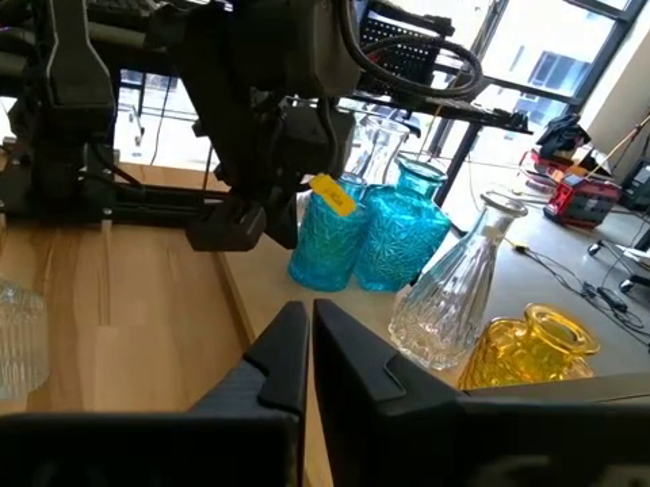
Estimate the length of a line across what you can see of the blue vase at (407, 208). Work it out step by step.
Physical size ≈ 12.9 cm
Edge pixels: (396, 291), (414, 162)
Size in pixels = √((414 - 396)² + (291 - 162)²) = 130 px
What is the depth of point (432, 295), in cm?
36.2
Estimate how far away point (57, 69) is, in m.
0.41
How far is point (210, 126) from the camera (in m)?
0.33
